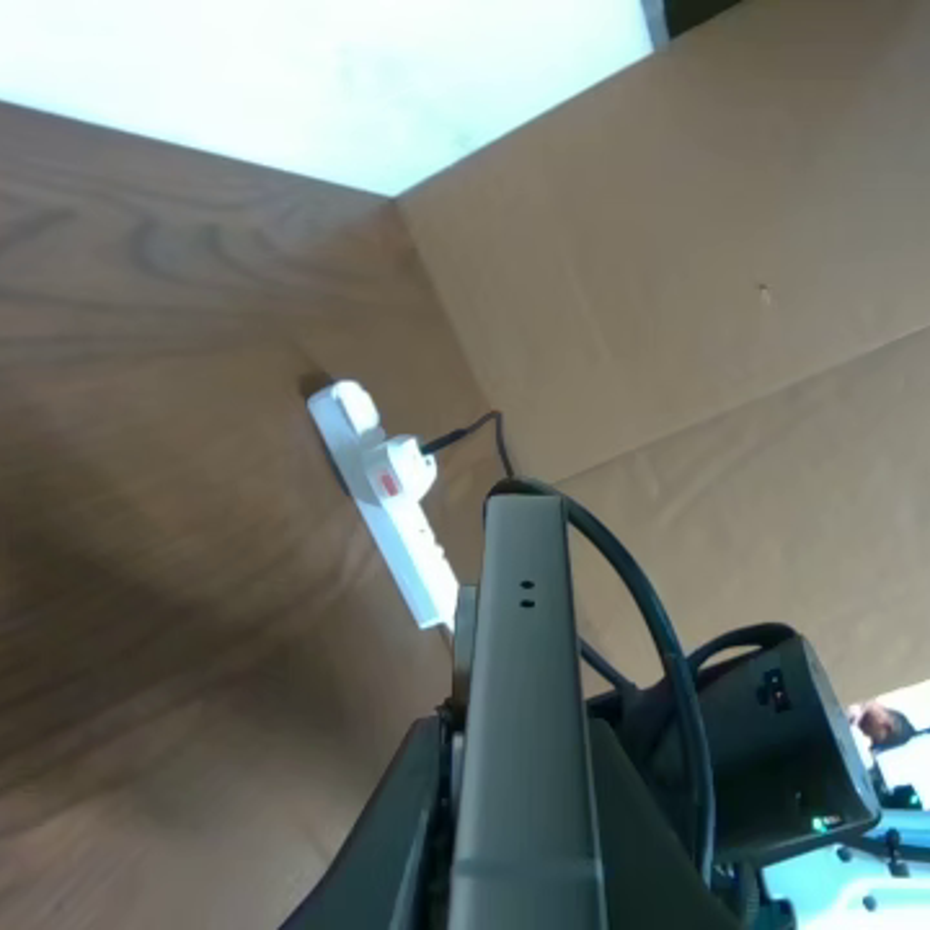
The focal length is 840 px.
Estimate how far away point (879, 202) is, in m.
0.924
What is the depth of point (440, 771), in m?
0.079
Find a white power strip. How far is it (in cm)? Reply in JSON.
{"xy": [386, 468], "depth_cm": 64.4}
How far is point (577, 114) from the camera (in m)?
0.980
